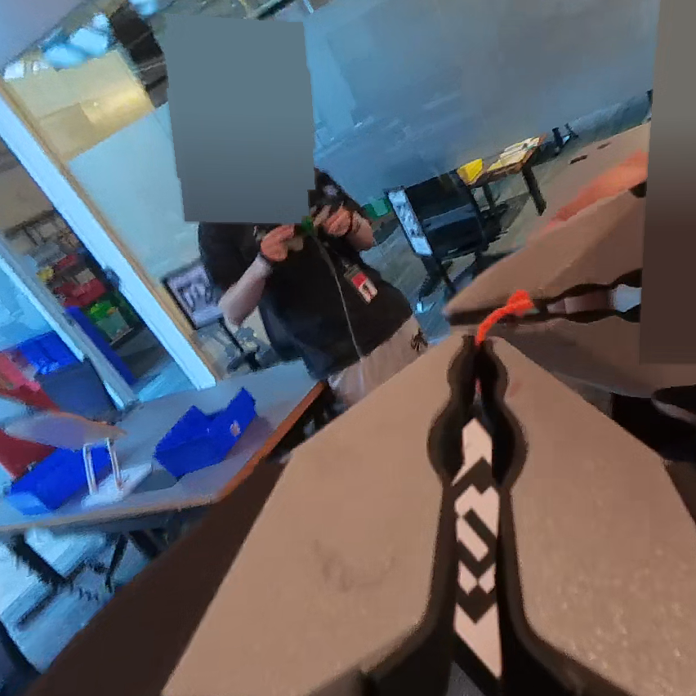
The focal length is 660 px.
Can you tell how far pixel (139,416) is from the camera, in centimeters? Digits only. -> 301.6
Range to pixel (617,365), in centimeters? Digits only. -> 16.4
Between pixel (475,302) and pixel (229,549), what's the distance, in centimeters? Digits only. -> 9.5
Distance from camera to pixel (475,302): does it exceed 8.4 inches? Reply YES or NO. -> NO
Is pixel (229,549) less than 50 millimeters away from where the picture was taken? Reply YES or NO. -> NO
